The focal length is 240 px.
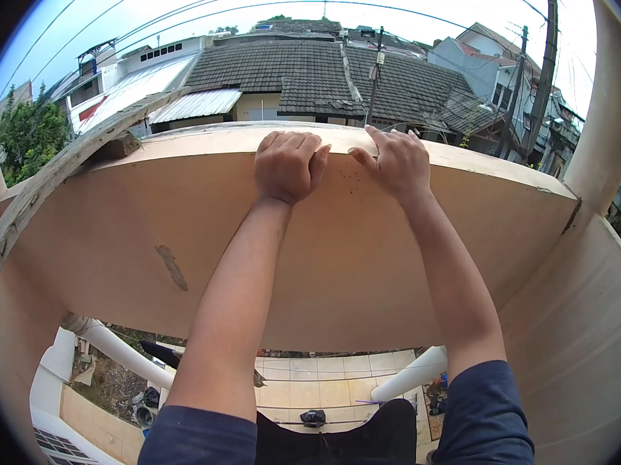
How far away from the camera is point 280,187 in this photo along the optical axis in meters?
0.347

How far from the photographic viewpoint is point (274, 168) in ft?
1.090

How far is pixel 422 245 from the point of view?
325 millimetres

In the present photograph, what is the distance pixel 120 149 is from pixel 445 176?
65.3 cm

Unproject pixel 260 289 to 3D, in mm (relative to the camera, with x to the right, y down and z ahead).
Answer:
(-55, 63, 254)

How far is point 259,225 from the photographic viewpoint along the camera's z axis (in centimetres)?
30.5

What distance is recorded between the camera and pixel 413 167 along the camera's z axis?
332 millimetres

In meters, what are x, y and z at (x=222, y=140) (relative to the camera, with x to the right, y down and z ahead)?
(-0.166, -0.171, 0.401)

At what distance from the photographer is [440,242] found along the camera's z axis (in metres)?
0.296

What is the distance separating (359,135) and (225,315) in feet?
1.269

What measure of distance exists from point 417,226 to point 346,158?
6.09 inches

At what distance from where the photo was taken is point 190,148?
37.0cm

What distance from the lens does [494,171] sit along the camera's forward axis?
38.3cm

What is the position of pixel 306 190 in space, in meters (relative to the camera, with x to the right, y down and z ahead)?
(-0.006, -0.064, 0.357)

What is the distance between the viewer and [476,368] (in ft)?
0.700
